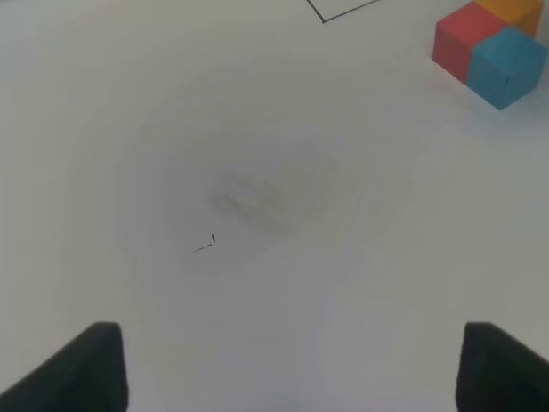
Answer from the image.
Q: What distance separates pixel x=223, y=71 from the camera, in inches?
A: 18.0 inches
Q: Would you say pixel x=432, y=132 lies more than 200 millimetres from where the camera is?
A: Yes
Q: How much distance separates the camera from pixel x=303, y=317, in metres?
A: 0.331 metres
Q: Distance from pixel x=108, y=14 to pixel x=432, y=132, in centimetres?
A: 33.4 centimetres
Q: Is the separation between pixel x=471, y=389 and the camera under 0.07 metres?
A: No
